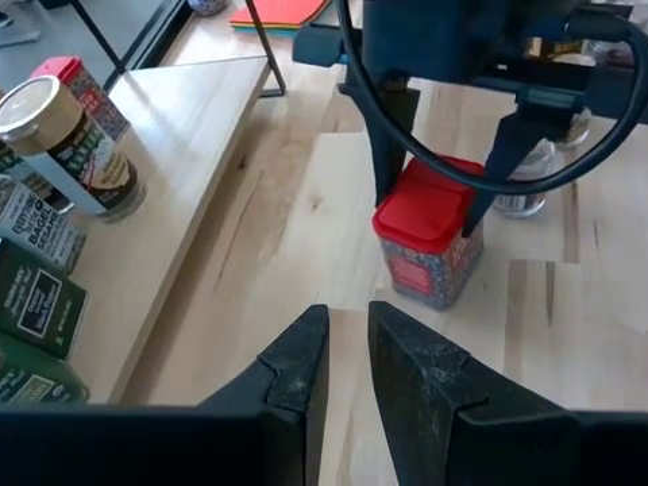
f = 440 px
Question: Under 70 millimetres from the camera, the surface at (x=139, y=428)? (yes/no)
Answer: yes

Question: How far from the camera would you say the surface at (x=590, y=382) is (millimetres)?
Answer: 256 millimetres

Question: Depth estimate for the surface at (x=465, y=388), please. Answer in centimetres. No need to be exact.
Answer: 6 centimetres

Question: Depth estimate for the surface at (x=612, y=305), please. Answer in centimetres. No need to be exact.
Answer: 28 centimetres

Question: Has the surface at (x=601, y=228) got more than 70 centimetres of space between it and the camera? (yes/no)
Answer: no

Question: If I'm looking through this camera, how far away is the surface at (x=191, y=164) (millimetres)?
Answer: 385 millimetres

